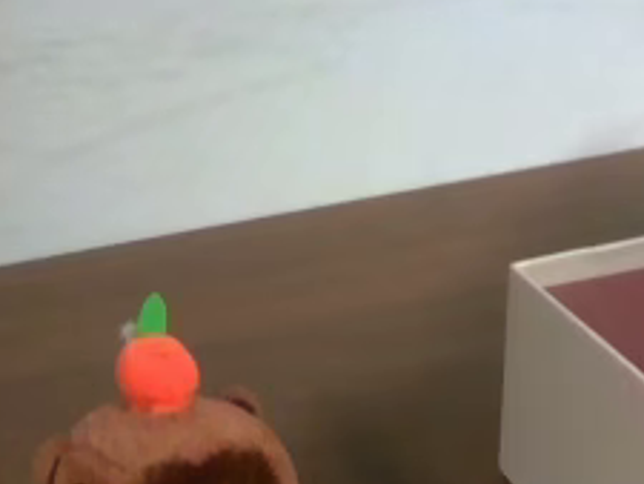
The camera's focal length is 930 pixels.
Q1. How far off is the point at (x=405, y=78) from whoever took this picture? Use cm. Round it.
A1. 64cm.

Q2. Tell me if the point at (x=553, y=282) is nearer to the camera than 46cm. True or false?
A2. True.

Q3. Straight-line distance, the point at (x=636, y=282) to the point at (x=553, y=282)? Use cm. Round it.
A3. 3cm.

